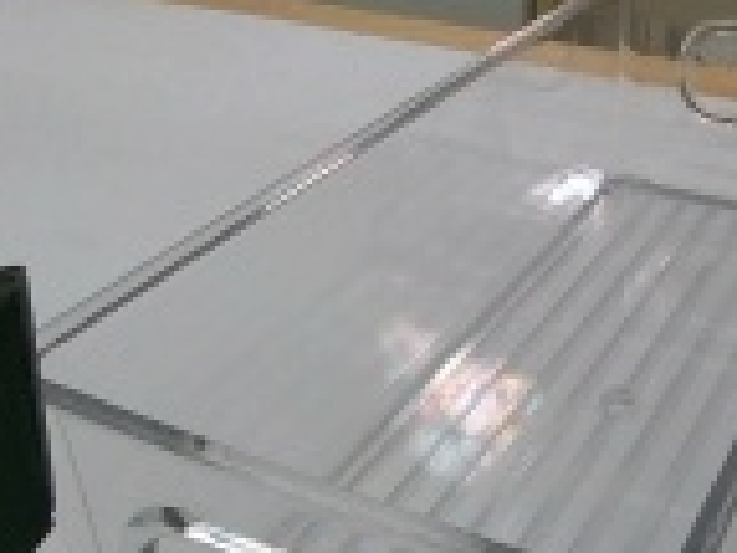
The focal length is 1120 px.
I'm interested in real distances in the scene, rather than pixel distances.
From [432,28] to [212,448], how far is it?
48.9cm

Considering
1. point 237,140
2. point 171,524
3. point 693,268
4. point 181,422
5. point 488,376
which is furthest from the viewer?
point 237,140

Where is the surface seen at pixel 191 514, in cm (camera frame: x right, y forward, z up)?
(-2.2, 14.8, -3.1)

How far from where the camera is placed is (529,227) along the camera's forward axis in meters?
0.316

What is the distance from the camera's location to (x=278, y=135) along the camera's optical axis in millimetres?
419

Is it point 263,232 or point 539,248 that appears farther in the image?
point 539,248

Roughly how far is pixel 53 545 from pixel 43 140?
22.3 cm

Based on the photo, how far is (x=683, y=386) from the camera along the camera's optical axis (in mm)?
264

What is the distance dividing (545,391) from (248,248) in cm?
9.6

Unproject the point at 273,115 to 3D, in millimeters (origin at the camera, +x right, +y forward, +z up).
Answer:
(-36, 437, 63)

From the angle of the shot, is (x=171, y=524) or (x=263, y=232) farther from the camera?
(x=263, y=232)

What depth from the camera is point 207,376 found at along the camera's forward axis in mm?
199

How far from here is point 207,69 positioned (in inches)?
19.27

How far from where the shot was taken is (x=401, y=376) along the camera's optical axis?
26.2 cm

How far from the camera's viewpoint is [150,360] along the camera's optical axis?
18.5 centimetres

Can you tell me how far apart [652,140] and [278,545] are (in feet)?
0.804

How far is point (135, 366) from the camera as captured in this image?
182 millimetres

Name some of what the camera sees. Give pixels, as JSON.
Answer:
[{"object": "clear plastic bin", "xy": [545, 366]}]
